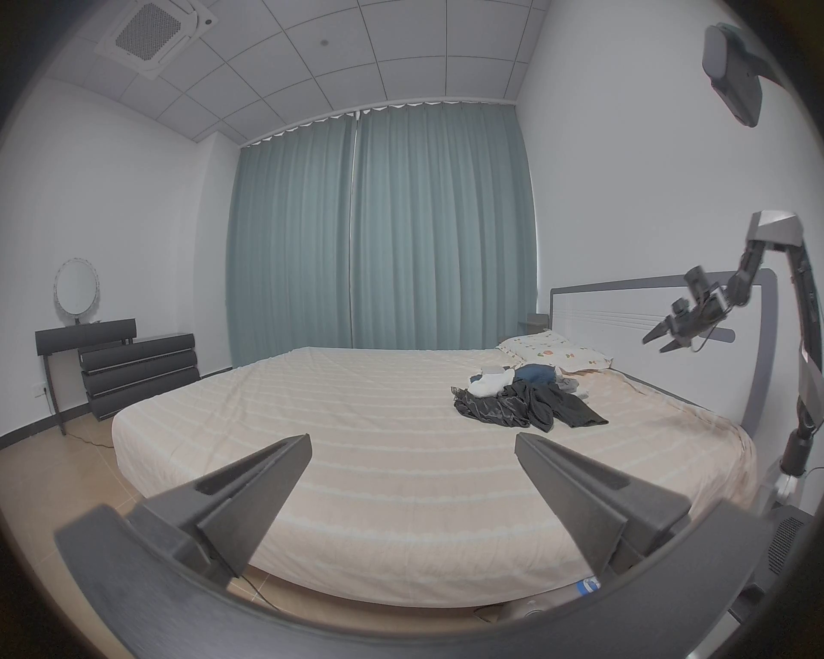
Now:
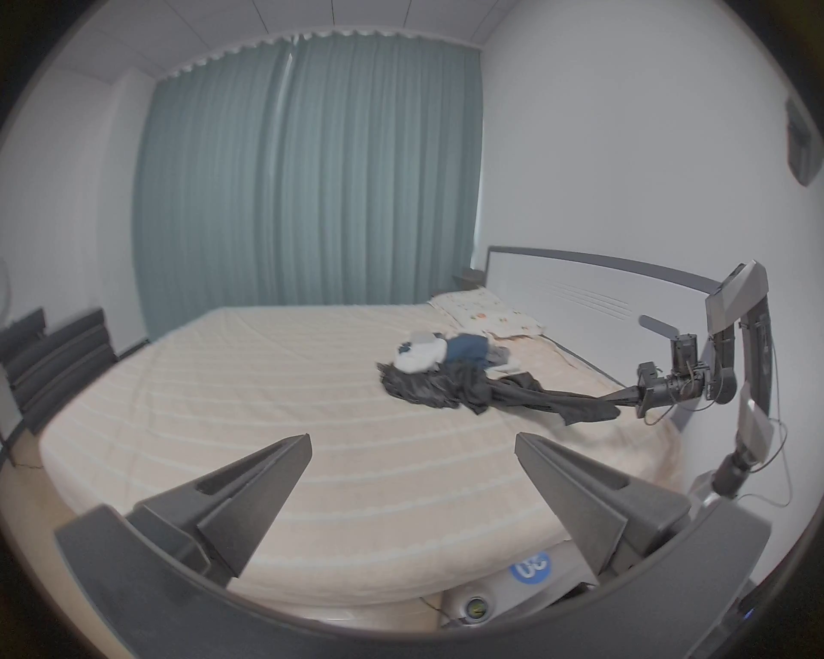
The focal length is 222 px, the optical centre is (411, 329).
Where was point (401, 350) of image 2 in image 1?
[473, 379]
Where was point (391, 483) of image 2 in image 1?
[464, 479]
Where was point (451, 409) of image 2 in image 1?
[521, 427]
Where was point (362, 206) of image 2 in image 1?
[431, 262]
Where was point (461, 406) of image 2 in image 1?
[530, 425]
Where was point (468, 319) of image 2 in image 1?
[535, 356]
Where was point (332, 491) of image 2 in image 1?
[409, 481]
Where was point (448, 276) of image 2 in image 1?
[515, 322]
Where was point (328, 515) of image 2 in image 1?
[403, 499]
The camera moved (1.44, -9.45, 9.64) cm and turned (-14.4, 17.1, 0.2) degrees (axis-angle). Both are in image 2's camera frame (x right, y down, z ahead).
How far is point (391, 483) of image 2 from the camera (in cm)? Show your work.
In image 1: (464, 479)
Lens distortion: too large to triangulate
Depth by eye: about 35.8 cm
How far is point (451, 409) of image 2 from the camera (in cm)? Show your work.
In image 1: (521, 427)
Lens distortion: too large to triangulate
Depth by eye: about 56.9 cm
